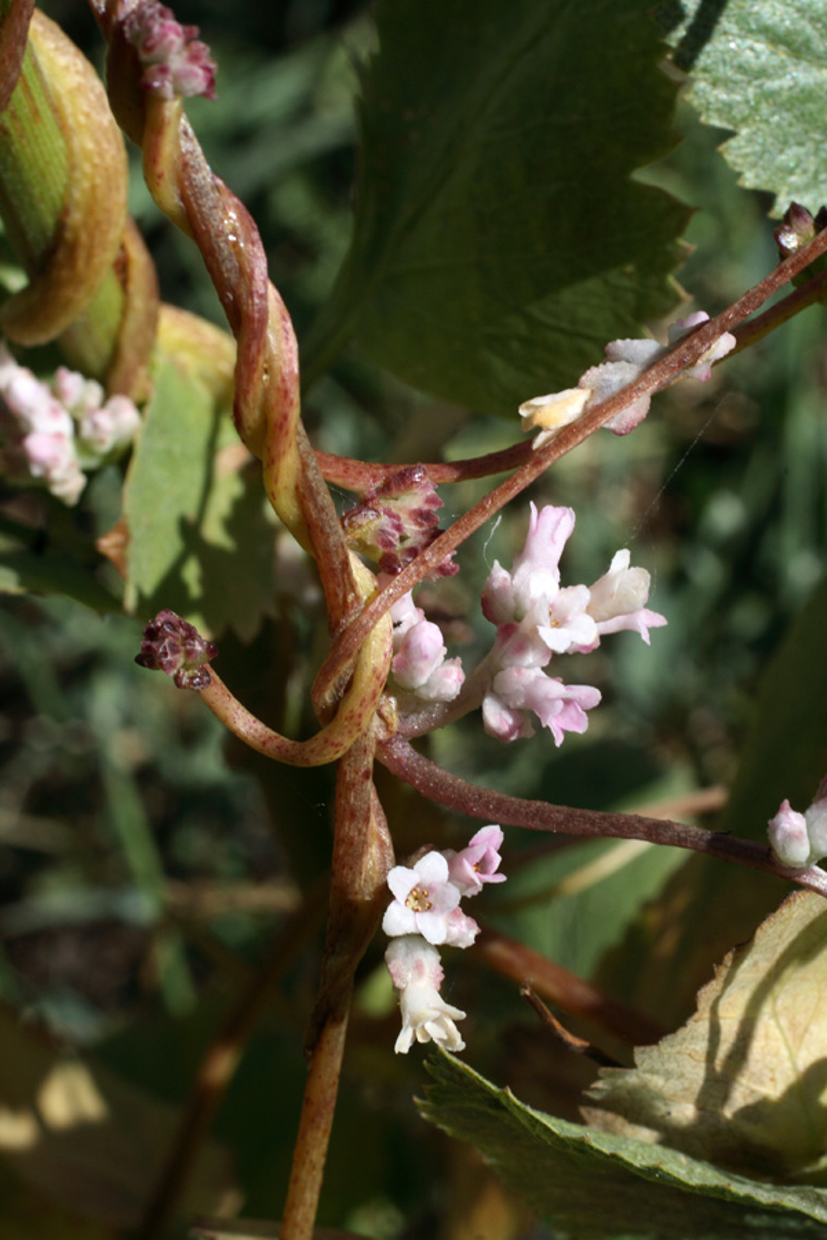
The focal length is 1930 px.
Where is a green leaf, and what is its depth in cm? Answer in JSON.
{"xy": [196, 513], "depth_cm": 10.8}
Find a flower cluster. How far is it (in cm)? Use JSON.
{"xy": [552, 628], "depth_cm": 8.3}
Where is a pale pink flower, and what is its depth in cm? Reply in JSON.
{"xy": [536, 701], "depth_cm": 8.3}
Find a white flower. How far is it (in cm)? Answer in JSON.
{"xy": [421, 995], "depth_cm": 8.0}
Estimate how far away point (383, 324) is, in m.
0.113
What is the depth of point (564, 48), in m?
0.100
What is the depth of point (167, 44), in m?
0.076
